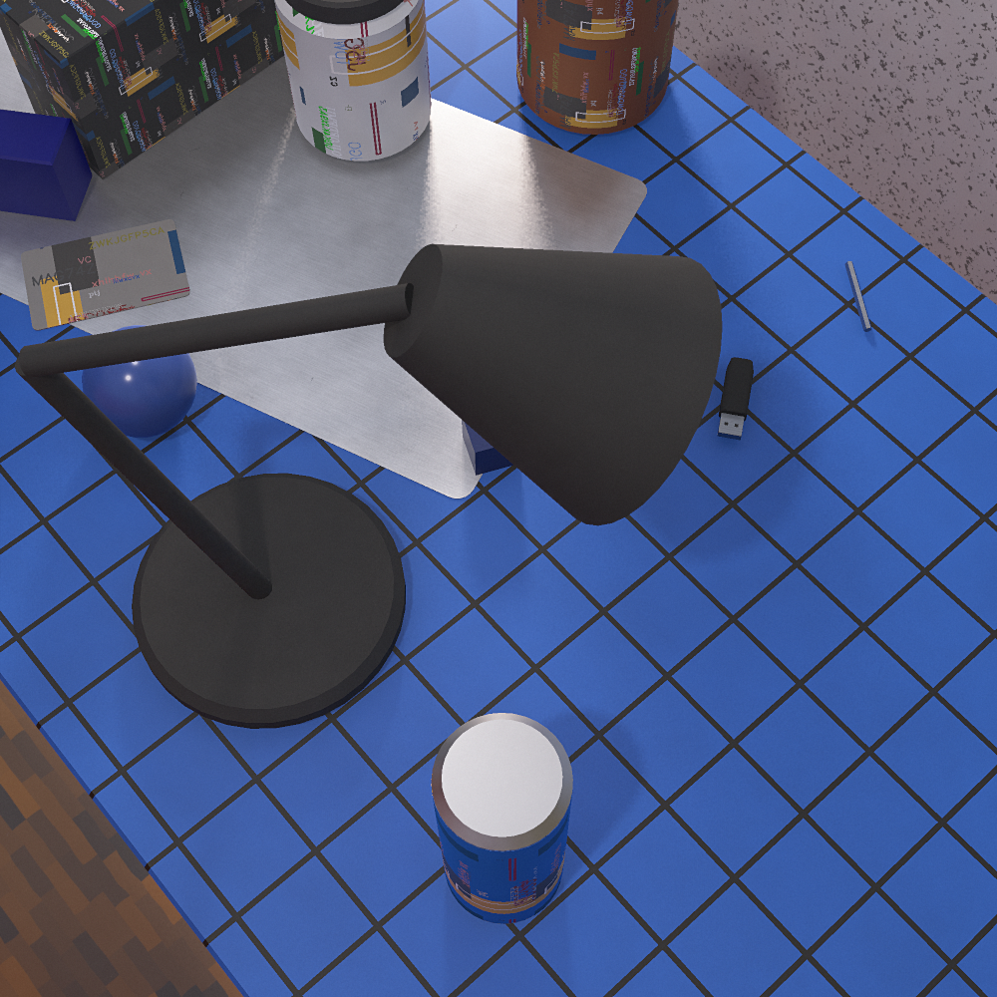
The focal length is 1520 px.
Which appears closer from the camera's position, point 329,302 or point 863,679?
point 329,302

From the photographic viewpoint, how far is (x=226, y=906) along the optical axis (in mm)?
675

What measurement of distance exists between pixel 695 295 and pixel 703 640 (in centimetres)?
26.4

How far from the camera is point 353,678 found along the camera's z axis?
0.707 m

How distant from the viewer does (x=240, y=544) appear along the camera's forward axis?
29.04 inches

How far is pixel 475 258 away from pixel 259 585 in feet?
0.891

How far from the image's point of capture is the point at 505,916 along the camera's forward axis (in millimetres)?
653

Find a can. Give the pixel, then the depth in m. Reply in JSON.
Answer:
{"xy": [502, 815], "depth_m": 0.557}

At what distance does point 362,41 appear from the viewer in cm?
78.0

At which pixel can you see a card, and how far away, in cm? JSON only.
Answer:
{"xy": [104, 274], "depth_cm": 83.3}

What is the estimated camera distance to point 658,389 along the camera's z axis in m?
0.495

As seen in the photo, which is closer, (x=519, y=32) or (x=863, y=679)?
(x=863, y=679)

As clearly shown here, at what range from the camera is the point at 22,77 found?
85.1 centimetres

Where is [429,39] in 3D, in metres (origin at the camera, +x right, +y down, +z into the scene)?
(-0.042, -0.276, 0.912)

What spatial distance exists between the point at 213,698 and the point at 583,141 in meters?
0.390

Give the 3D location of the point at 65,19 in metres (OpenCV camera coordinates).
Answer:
(-0.227, -0.251, 0.795)

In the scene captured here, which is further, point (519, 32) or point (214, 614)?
point (519, 32)

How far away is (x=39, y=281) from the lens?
32.71 inches

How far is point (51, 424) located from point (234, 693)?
7.54 inches
